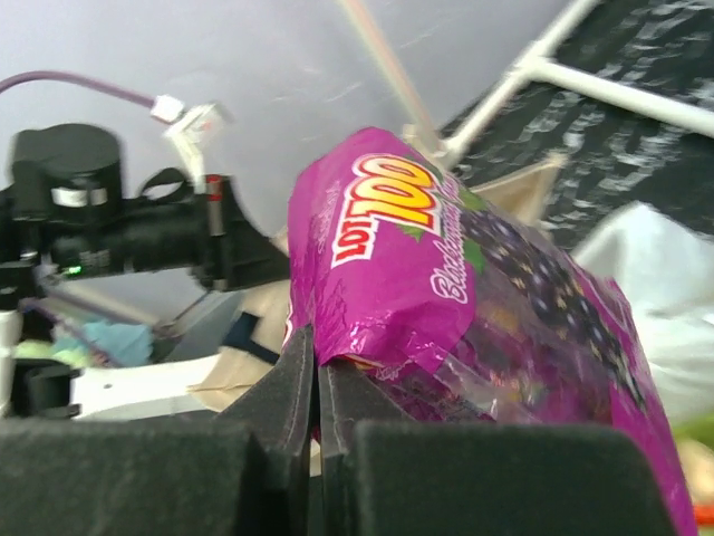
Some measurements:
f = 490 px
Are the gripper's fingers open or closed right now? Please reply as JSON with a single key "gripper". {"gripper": "closed"}
Q: distance between point (237, 344) and the purple packet @ (453, 290)? (Unit: centimetres) No need to be exact. Number only. 35
At what distance from the camera does the purple packet @ (453, 290) appear? (Unit: centimetres) No need to be exact. Number only. 13
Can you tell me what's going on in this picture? A dark gripper in the foreground holds a shiny purple Lot 100 blackcurrant candy packet, with another black robot arm, some cardboard and a white tubular frame behind it.
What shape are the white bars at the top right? They are long, straight tubes that meet in a T-like joint.
Camera-to-point (590, 393) range? (Unit: centimetres) No need to be exact. Number only. 17
